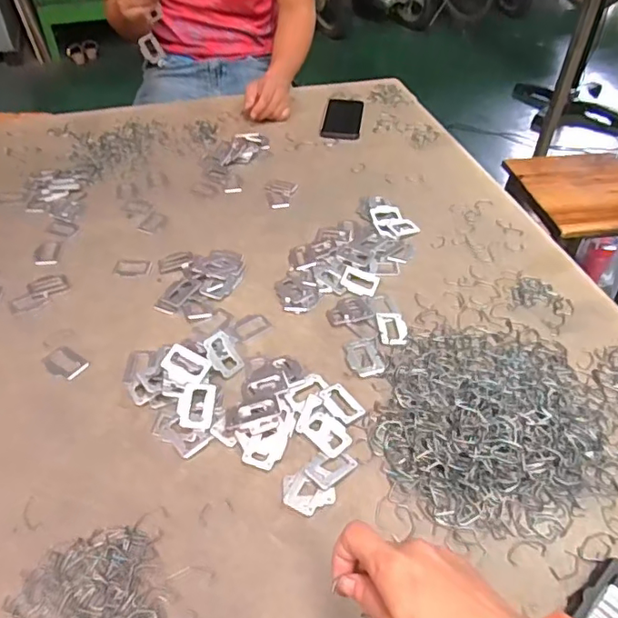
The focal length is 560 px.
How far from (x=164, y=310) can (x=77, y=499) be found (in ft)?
0.895

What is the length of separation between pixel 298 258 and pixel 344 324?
5.88 inches

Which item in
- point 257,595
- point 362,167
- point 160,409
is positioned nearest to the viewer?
point 257,595

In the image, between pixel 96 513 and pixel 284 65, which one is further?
pixel 284 65

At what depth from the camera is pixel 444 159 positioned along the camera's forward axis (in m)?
1.062

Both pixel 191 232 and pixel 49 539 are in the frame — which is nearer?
pixel 49 539

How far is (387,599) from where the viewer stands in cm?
31.5

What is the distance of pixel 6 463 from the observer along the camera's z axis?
0.591 meters

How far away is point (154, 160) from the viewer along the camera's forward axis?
3.455 feet

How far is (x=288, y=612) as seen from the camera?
1.593 ft

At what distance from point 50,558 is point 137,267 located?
421 millimetres

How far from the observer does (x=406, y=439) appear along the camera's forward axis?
0.599m

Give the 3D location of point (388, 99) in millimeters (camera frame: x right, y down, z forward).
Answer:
(181, -477, 1265)

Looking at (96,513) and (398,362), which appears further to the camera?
(398,362)

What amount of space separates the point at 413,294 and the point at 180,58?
1006mm

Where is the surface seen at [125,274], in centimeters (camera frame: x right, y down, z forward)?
(-26.5, -5.1, 80.6)

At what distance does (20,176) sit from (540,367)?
915mm

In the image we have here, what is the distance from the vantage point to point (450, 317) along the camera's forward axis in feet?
2.454

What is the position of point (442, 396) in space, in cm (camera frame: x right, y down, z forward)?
(15.2, 10.0, 63.4)

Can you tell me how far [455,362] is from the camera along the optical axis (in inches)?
26.98

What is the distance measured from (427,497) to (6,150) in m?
1.009

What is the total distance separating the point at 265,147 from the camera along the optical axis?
1.071 meters

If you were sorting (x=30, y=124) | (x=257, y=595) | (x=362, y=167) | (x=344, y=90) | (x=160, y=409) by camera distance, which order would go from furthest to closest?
(x=344, y=90)
(x=30, y=124)
(x=362, y=167)
(x=160, y=409)
(x=257, y=595)
